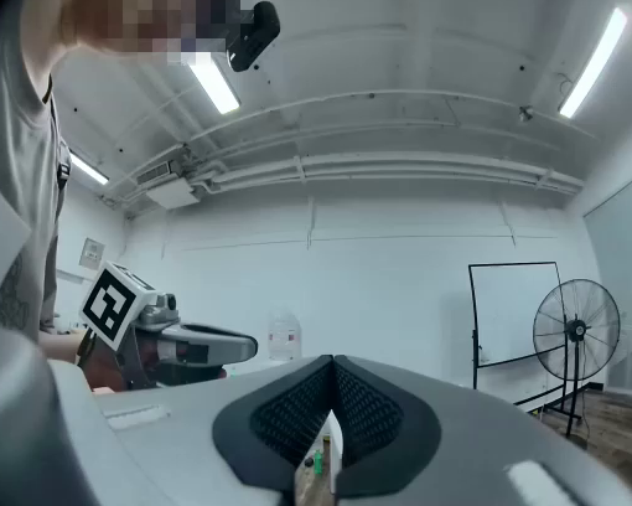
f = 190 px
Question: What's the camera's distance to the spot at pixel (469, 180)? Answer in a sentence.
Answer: Seen from the camera, the spot at pixel (469, 180) lies at a depth of 6.2 feet.

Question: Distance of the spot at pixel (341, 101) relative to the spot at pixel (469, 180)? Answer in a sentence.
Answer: The estimated distance from the spot at pixel (341, 101) to the spot at pixel (469, 180) is 6.2 feet.

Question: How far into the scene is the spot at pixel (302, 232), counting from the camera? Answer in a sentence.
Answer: The distance from the camera to the spot at pixel (302, 232) is 7.1 feet.

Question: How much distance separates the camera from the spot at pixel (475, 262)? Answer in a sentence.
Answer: From the look of it, the spot at pixel (475, 262) is 5.1 feet from the camera.

